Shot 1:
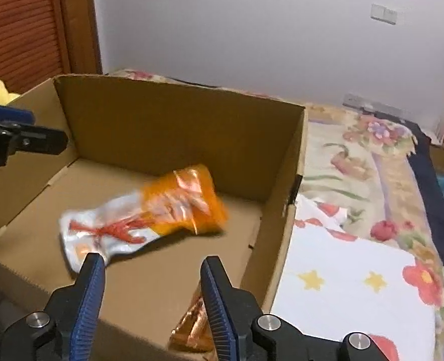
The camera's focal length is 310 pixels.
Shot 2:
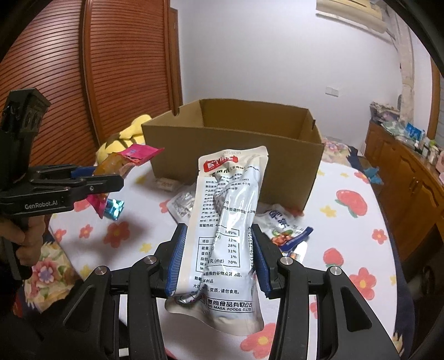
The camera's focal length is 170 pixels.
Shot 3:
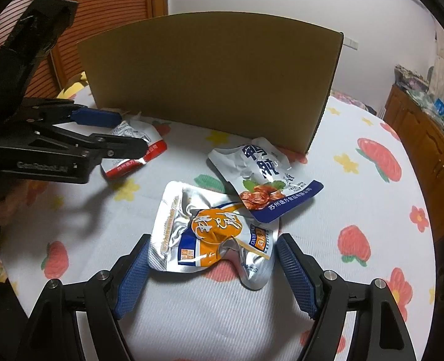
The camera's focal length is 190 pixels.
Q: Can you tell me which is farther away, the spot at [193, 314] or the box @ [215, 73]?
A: I'd go with the box @ [215, 73].
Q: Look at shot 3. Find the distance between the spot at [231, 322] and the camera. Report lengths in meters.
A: 0.087 m from the camera.
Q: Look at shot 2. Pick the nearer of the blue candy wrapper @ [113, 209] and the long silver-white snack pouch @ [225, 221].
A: Should be the long silver-white snack pouch.
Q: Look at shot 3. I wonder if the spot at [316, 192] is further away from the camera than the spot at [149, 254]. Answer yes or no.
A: yes
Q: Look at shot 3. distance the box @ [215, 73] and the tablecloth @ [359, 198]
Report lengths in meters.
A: Estimated: 0.173 m.
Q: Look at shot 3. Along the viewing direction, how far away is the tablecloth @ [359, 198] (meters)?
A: It's roughly 0.145 m from the lens.
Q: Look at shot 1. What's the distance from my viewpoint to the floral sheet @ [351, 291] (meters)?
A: 0.269 m, roughly.
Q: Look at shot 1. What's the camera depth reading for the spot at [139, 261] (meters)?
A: Looks like 0.282 m.
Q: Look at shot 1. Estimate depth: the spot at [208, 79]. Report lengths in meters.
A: Roughly 2.095 m.
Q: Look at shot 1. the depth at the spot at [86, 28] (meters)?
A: 1.839 m from the camera.
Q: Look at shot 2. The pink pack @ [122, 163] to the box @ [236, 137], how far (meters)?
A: It's about 0.148 m.
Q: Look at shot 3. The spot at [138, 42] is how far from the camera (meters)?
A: It's roughly 0.138 m from the lens.
